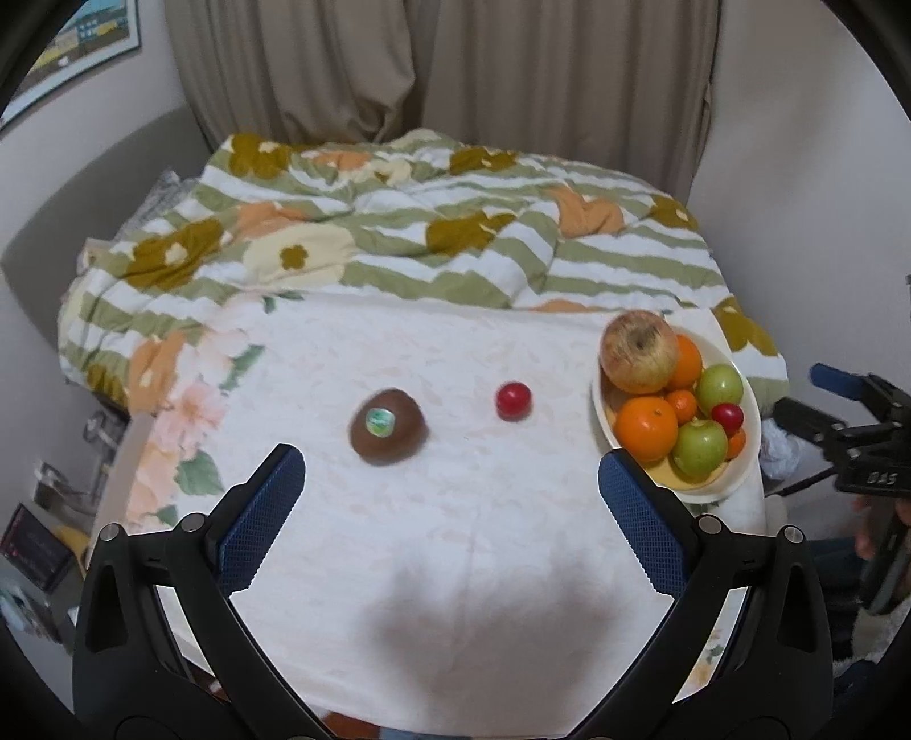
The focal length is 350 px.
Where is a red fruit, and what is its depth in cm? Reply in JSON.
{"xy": [513, 399], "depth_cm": 28.9}
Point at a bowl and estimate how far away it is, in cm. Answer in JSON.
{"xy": [729, 476], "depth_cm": 23.3}
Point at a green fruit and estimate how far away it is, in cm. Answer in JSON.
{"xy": [700, 448], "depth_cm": 22.7}
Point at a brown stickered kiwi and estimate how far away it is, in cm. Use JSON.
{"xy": [387, 430], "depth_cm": 25.6}
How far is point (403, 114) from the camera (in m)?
1.13
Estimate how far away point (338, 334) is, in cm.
36.4
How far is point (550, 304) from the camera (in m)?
0.63
